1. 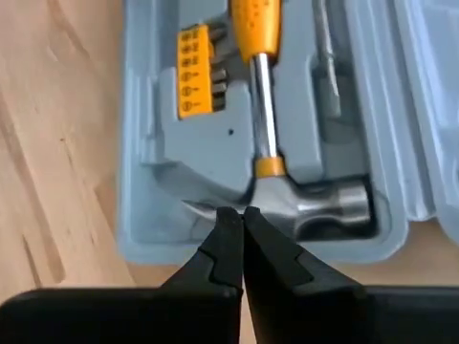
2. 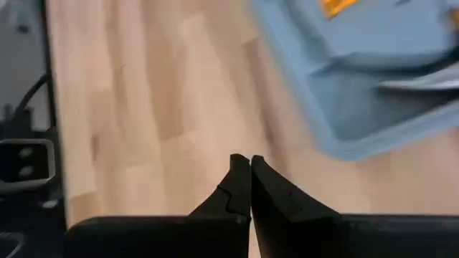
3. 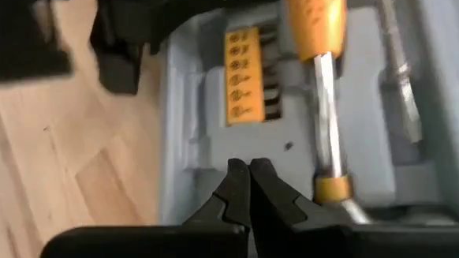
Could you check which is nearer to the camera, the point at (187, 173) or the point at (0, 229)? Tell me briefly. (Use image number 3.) Pretty sure it's the point at (187, 173).
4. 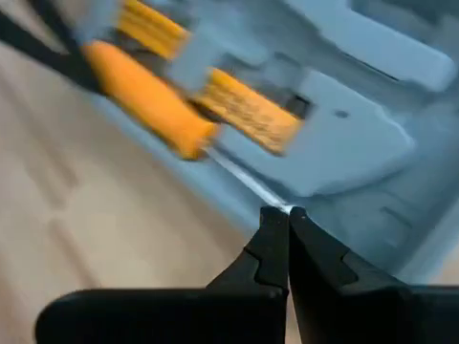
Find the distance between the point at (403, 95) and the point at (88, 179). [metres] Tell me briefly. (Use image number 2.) About 0.261 m.
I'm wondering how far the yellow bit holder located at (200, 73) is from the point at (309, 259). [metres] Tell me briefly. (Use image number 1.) I get 0.102 m.
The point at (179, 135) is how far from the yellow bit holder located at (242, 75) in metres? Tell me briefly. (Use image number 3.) About 0.045 m, straight-line.
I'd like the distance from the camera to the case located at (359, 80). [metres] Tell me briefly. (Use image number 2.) It's 0.124 m away.
